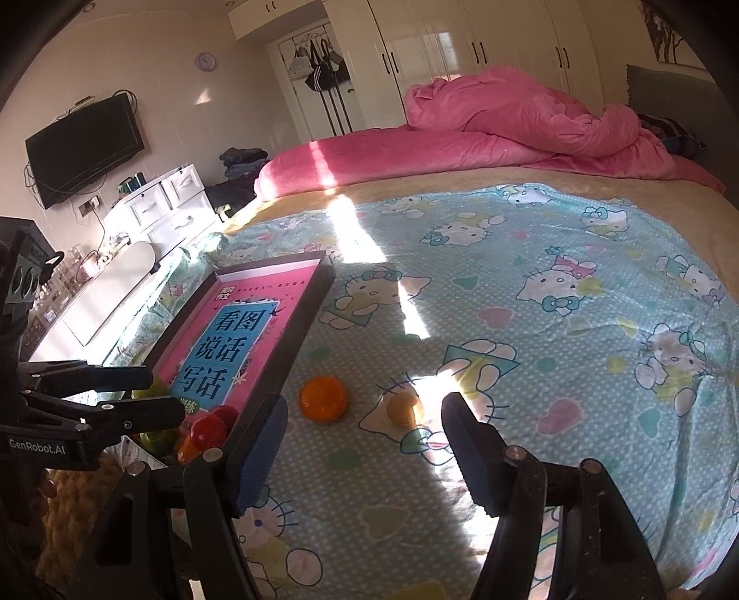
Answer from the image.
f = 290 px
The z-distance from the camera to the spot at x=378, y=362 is 252 mm.
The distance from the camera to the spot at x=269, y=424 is 95 mm.
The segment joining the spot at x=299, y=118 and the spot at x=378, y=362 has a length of 3637 mm.
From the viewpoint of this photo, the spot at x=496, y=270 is 300 mm away.
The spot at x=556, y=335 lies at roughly 211 mm from the camera.
